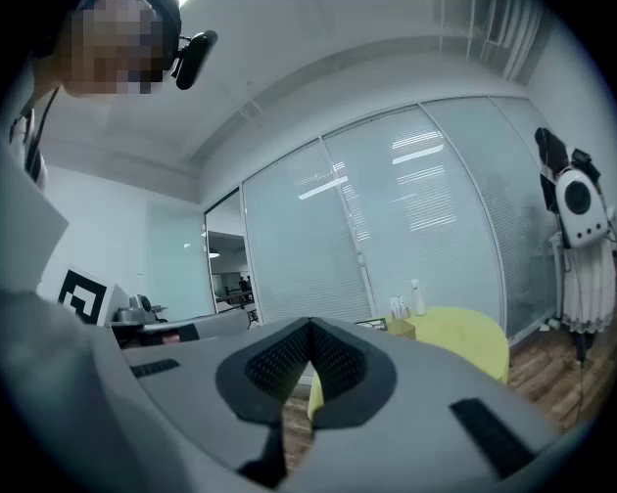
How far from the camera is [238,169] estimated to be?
164.8 cm

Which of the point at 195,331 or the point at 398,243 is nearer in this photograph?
the point at 195,331

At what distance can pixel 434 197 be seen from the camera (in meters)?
0.84

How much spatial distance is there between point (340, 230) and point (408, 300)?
714mm

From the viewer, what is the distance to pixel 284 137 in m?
1.40

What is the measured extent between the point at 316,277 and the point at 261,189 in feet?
3.47

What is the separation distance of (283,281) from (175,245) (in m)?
1.56

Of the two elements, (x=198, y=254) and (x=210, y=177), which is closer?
(x=198, y=254)

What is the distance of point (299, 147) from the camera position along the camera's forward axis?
4.267 ft

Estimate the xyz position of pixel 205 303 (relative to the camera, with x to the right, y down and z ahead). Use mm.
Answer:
(-1344, 747, 1639)

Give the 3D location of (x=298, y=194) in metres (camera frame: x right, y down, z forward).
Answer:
(-0.092, -0.468, 1.277)

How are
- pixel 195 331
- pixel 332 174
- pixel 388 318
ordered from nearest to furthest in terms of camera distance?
1. pixel 195 331
2. pixel 388 318
3. pixel 332 174

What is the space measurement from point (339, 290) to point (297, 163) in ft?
3.92

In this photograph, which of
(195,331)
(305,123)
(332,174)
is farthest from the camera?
(305,123)

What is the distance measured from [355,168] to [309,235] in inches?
26.08

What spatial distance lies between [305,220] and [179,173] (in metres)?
2.32

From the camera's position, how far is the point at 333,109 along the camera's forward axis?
46.64 inches

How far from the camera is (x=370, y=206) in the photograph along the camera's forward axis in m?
1.03

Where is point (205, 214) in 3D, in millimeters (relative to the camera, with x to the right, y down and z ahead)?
(-1532, -469, 1921)

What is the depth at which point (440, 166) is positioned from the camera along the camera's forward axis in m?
0.81

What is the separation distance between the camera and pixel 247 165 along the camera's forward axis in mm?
1585

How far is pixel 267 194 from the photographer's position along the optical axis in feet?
4.64

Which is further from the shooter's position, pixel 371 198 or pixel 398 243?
pixel 371 198
